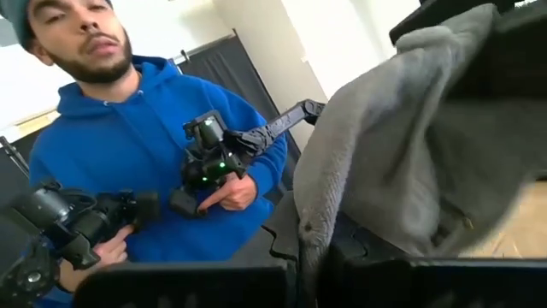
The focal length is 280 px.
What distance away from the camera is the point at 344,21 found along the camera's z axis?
8.553ft

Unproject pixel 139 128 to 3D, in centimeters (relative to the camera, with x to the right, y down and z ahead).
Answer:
(-32.9, -6.3, 65.9)

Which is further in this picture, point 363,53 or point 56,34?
point 363,53

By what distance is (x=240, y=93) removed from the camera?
2.19m

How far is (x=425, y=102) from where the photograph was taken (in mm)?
104

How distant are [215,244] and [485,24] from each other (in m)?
0.66

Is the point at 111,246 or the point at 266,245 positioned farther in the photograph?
the point at 111,246

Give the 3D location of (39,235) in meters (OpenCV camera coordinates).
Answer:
(-0.354, 0.120, 0.408)

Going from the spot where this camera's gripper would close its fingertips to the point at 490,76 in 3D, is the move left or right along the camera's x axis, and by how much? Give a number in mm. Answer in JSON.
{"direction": "right", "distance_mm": 88}

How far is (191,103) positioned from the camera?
2.406 ft

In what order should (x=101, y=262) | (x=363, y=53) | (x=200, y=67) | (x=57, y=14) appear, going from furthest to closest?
1. (x=363, y=53)
2. (x=200, y=67)
3. (x=57, y=14)
4. (x=101, y=262)

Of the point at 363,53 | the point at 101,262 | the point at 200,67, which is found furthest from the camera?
the point at 363,53

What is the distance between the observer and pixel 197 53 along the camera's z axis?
2.00 metres

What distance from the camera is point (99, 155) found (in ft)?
2.08

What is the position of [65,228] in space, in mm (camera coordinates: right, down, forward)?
(-328, 113, 423)

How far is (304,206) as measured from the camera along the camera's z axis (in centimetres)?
8.3

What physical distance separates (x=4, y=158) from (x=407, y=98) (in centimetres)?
187.6

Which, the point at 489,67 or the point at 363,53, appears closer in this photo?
the point at 489,67

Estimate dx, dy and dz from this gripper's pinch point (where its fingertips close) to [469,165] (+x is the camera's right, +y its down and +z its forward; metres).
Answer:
(0.082, -0.014, 0.023)

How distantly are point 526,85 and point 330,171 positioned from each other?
0.11 metres

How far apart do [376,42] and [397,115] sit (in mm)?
2817

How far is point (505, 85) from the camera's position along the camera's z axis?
0.416 feet

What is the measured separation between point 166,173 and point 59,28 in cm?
37.4

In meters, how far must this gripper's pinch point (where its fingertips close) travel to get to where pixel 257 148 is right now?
0.53

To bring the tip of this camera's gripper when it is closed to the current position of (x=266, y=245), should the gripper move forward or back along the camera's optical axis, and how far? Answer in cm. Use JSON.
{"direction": "back", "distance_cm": 4.5}

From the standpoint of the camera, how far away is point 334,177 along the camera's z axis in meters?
0.08

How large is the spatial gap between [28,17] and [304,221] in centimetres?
77.9
